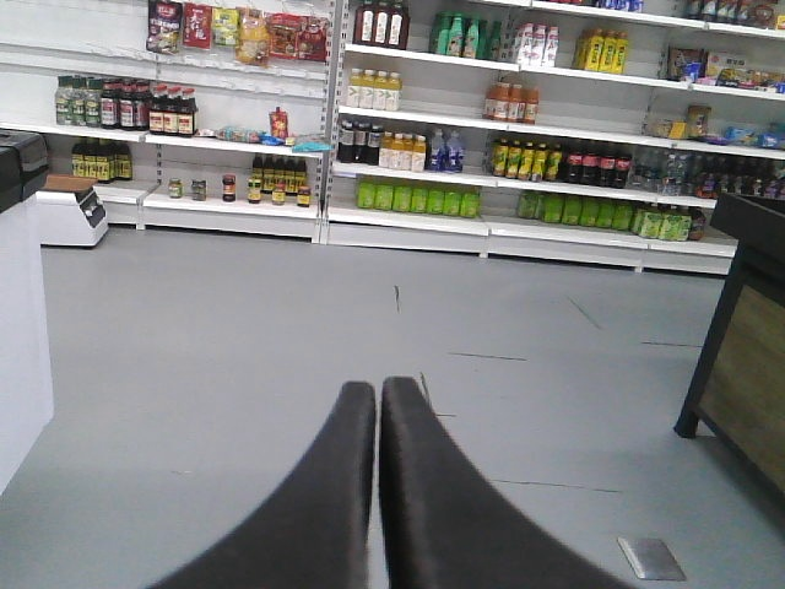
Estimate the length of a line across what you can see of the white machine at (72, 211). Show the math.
Actual size ≈ 33.3 cm
Edges: (72, 177), (72, 246)
Apparent size = 246 − 177 = 69 px
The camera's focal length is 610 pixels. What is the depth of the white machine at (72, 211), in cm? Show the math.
Distance = focal length × actual size ÷ apparent size = 610 × 33.3 ÷ 69 = 294.4 cm
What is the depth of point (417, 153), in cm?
318.3
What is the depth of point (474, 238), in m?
3.290
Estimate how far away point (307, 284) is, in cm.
266.7
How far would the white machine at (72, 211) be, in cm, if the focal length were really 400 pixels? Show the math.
Distance = focal length × actual size ÷ apparent size = 400 × 33.3 ÷ 69 = 193.0 cm
